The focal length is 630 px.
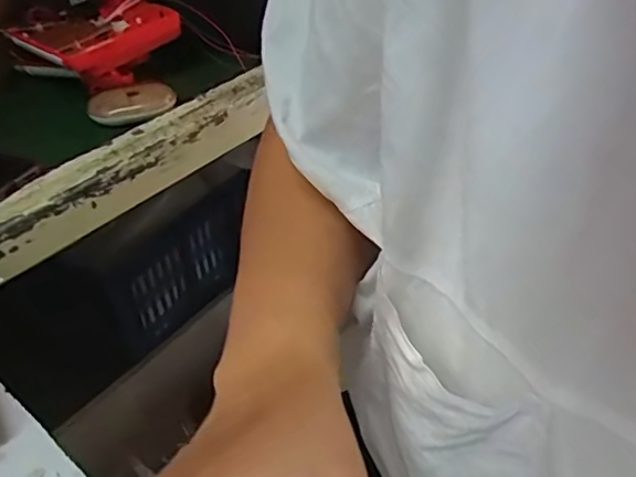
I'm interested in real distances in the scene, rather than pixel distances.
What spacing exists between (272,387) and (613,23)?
6.55 inches

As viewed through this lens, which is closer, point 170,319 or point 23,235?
point 23,235

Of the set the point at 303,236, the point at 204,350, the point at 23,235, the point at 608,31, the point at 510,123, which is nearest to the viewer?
the point at 608,31

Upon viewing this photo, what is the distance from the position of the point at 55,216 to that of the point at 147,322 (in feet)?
1.831

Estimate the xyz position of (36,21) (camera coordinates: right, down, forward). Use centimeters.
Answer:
(-32.9, -25.4, 72.2)

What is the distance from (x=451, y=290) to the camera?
248 millimetres

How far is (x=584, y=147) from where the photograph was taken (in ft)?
0.647

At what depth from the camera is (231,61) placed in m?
0.797

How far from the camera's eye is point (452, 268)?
0.247 meters

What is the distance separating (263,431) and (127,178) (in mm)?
390

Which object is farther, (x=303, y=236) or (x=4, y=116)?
(x=4, y=116)

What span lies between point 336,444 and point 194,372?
2.876 feet

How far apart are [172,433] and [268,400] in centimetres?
88.8

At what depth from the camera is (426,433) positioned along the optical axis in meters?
0.249

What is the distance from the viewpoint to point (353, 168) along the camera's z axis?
1.098 feet

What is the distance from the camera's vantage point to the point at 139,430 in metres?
1.001

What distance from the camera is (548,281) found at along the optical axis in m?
0.206

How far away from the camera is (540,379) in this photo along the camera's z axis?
0.210m

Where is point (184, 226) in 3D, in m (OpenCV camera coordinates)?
(-0.217, -0.019, 1.014)

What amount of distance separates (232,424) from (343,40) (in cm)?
17.5

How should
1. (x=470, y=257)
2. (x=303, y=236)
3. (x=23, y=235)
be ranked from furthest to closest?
(x=23, y=235) > (x=303, y=236) > (x=470, y=257)

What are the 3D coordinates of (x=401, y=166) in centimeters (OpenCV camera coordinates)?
(3.4, -3.0, 26.0)

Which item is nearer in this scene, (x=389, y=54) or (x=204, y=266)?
(x=389, y=54)
